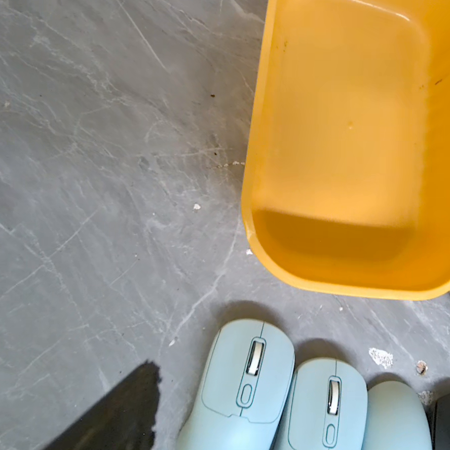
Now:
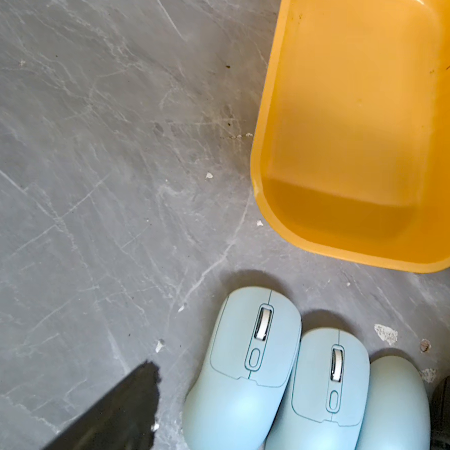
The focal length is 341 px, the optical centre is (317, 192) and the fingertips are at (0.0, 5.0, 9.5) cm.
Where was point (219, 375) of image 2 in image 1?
[211, 412]
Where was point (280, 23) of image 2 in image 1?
[264, 50]
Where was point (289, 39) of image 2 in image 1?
[274, 69]
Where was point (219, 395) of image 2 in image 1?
[211, 433]
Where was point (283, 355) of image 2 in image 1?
[276, 390]
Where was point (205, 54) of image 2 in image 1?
[190, 85]
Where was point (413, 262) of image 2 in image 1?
[410, 290]
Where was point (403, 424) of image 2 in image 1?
out of view
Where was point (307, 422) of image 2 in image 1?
out of view
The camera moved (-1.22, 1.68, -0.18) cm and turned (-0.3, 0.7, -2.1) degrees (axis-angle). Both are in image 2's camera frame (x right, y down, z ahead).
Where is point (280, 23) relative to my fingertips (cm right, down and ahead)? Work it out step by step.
Match in image 1: (264, 50)
Lens distortion: small, but non-square pixels can throw off triangulation
Estimated depth ≈ 20.9 cm
Right of the camera ≈ -2.3 cm
Down from the camera ≈ -9.7 cm
From the fingertips = (right, down, depth) - fingertips = (-2.3, -9.7, 20.9) - (0.0, 5.0, 9.5) = (-2.3, -14.7, 11.4) cm
Between the fingers? no
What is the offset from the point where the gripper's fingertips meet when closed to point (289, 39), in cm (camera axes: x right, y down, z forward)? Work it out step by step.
Match in image 1: (274, 69)
Lens distortion: small, but non-square pixels can throw off triangulation
Estimated depth ≈ 27.3 cm
Right of the camera ≈ -2.3 cm
Down from the camera ≈ -11.5 cm
From the fingertips = (right, down, depth) - fingertips = (-2.3, -11.5, 27.3) - (0.0, 5.0, 9.5) = (-2.3, -16.5, 17.8) cm
Between the fingers? no
